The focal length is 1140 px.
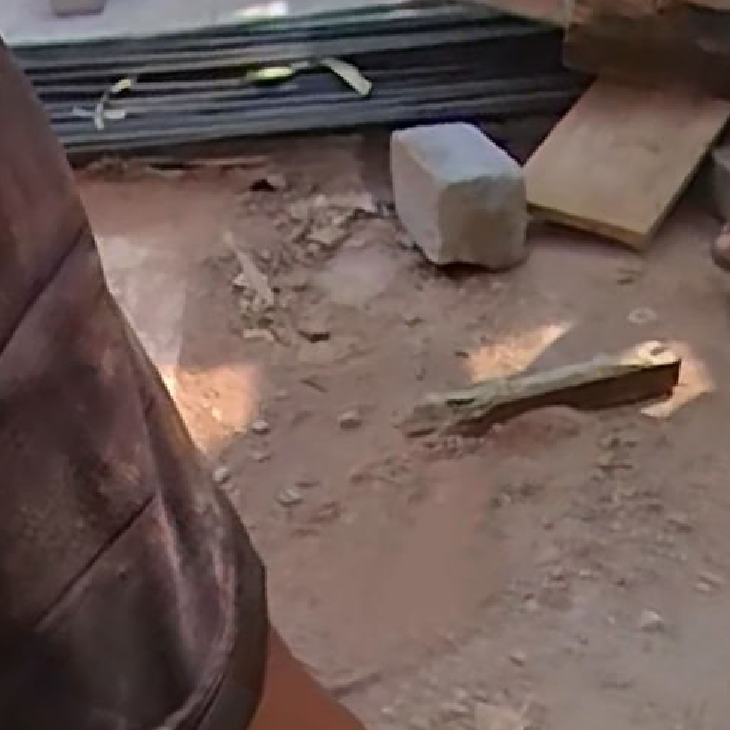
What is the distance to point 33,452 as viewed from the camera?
20.6 centimetres

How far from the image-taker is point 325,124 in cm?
134.3

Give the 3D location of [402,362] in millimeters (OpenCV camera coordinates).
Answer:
(34, -2, 1007)

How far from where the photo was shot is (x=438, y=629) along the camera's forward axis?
29.12 inches

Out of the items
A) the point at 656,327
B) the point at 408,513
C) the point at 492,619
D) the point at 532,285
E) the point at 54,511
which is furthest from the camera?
the point at 532,285

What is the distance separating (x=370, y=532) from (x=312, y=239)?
17.02 inches

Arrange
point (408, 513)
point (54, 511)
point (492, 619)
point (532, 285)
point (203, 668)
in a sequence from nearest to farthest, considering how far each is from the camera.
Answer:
point (54, 511) → point (203, 668) → point (492, 619) → point (408, 513) → point (532, 285)

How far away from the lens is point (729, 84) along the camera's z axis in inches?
44.27

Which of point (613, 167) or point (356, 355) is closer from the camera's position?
point (356, 355)

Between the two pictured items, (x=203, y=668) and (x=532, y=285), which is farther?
(x=532, y=285)

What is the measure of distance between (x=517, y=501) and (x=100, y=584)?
2.120 feet

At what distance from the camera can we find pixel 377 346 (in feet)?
3.398

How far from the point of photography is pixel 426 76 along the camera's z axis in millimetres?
1407

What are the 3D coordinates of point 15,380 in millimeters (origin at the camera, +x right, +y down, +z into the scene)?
(-61, 3, 203)

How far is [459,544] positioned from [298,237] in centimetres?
47.8

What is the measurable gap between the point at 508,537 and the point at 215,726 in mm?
590

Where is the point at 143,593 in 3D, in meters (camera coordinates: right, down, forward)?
(-0.042, 0.044, 0.222)

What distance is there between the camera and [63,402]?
210 millimetres

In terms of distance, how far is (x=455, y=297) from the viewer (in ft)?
3.599

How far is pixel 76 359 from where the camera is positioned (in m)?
0.210

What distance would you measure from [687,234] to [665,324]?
166 millimetres

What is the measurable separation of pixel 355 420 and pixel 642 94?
1.626ft
